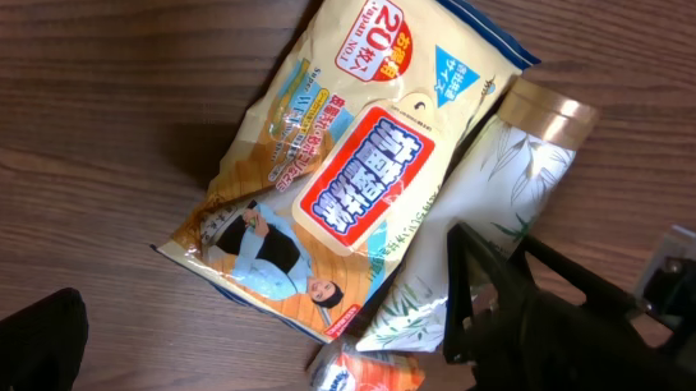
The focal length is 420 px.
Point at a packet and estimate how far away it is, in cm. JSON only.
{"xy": [400, 65], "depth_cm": 20.5}
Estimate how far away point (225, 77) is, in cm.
24.0
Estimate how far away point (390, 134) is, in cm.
21.8
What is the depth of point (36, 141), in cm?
24.2
